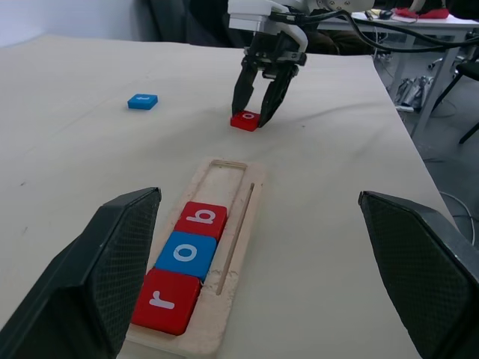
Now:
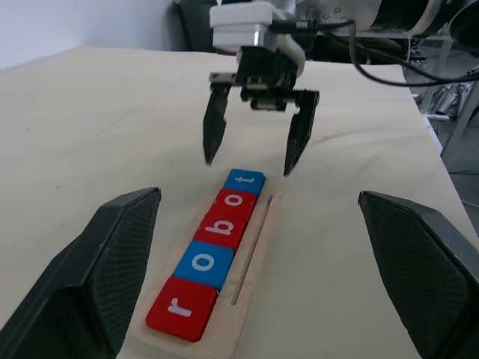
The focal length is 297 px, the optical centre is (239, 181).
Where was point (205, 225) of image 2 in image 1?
[186, 215]
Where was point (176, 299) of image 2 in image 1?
[158, 292]
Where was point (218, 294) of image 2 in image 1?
[202, 284]
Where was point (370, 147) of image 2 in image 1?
[345, 135]
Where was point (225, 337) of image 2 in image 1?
[212, 328]
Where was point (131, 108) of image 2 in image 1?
[101, 99]
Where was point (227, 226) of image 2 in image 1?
[208, 215]
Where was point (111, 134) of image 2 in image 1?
[80, 126]
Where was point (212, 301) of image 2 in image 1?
[197, 292]
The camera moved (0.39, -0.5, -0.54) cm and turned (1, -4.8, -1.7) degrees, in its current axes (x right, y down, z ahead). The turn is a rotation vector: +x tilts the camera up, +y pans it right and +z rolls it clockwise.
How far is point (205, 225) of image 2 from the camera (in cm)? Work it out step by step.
Same point in image 1: (186, 215)
Lens distortion: small
Corrected for the turn = (186, 215) rotated by (-1, 4.8, 1.7) degrees = (210, 219)
Disparity in y = 219 - 225 = -6 px, too small to triangulate
Estimated depth ≈ 21.5 cm
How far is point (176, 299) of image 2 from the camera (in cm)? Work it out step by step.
Same point in image 1: (158, 292)
Lens distortion: small
Corrected for the turn = (158, 292) rotated by (-1, 4.8, 1.7) degrees = (180, 294)
Disparity in y = 294 - 299 = -5 px, too small to triangulate
Estimated depth ≈ 16.6 cm
